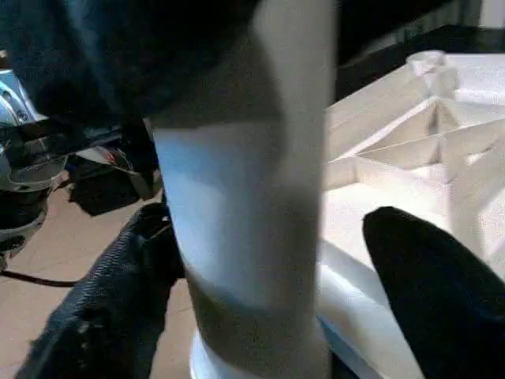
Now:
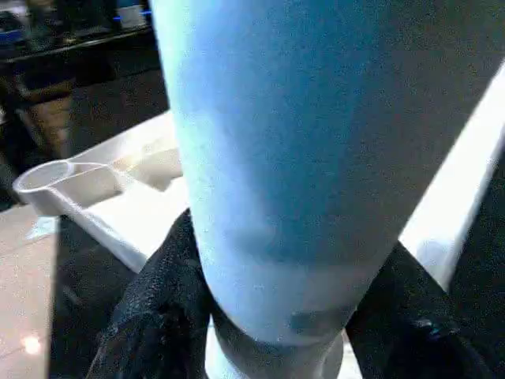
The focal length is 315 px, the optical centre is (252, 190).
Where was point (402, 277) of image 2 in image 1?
on the gripper
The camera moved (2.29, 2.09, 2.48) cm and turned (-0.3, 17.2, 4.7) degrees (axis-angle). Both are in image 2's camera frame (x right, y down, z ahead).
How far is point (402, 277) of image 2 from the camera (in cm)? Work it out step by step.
Same point in image 1: it moves with the camera, so can't triangulate
Depth: about 7.4 cm
